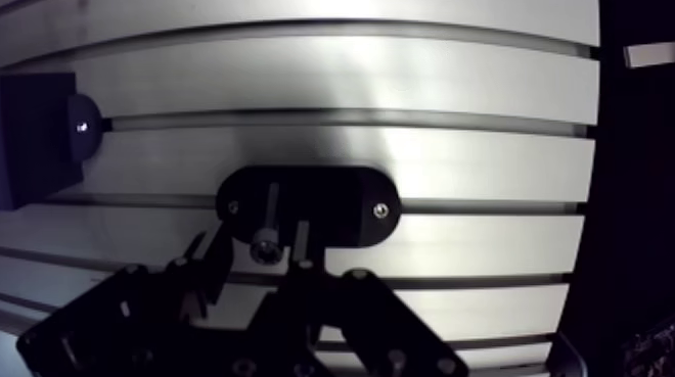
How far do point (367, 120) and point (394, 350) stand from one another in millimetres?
147

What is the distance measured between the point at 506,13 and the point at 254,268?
8.42 inches

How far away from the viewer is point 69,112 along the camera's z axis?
0.204 meters

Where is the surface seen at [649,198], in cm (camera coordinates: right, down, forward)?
(115.8, 2.9, 111.1)

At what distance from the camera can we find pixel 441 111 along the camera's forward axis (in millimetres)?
208

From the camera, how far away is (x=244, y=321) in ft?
0.807

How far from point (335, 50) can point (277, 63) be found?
3.2 centimetres

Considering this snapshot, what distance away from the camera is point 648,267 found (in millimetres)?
1197

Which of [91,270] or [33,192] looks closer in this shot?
[33,192]

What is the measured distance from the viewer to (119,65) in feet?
0.679

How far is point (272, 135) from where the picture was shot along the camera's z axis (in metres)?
0.215

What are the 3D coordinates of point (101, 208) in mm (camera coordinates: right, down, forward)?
(-160, 13, 231)

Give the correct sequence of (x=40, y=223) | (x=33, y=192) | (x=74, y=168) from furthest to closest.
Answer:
(x=40, y=223), (x=74, y=168), (x=33, y=192)

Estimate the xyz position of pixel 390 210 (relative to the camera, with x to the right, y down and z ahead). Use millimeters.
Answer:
(28, 12, 209)

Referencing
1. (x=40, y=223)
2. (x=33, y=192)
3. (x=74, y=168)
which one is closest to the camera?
(x=33, y=192)

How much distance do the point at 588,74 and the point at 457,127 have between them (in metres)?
0.094

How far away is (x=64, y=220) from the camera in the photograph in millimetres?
235

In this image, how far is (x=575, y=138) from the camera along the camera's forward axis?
20.8 centimetres

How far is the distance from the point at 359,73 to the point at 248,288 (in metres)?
0.148

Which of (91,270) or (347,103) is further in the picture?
(91,270)

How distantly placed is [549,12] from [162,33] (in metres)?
0.232

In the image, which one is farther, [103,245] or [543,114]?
[103,245]

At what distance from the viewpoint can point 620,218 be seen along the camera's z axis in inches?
44.40
